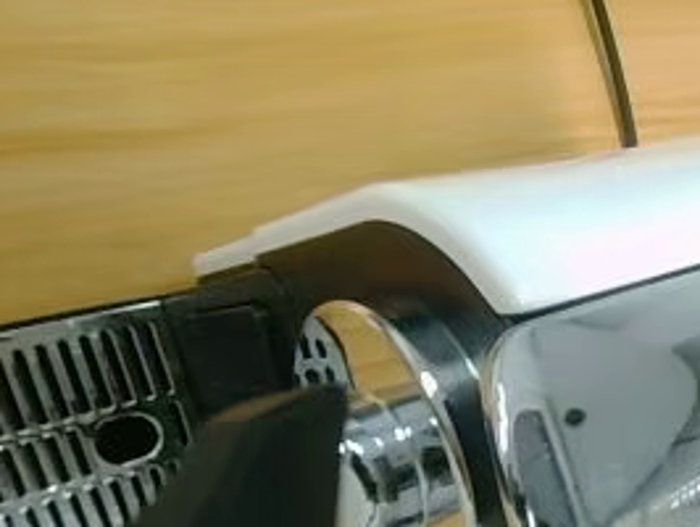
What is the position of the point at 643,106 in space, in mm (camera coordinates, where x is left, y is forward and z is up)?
(-162, 441, 91)

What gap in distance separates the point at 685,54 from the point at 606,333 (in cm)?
38.7

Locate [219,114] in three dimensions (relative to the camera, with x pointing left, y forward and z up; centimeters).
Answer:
(4.5, 33.0, 5.3)

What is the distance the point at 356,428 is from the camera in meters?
0.140

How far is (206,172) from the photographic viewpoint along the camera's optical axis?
32.4cm

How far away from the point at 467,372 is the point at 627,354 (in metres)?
0.029

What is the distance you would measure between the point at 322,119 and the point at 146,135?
0.068 meters

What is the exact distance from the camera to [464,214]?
13.8cm

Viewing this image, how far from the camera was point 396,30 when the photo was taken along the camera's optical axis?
36.9 centimetres

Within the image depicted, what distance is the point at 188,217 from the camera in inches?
12.59

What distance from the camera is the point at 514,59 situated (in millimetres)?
399

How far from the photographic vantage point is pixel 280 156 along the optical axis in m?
0.339

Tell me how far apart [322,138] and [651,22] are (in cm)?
22.1

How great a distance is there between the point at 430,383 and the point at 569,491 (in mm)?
31

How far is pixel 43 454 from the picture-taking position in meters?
0.264

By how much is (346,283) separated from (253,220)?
165mm

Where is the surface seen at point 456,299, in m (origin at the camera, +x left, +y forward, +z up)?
(-0.018, 0.138, -0.006)

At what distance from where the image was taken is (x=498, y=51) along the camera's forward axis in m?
0.394
